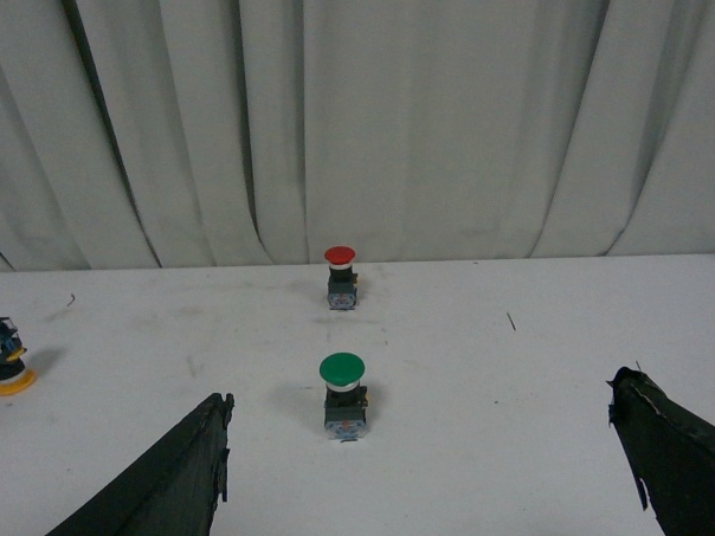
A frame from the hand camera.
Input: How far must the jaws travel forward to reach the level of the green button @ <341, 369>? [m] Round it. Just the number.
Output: 0.23
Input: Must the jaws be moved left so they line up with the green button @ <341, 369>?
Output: Yes
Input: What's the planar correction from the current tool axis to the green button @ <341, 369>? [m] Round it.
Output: left 0.03; down 0.18
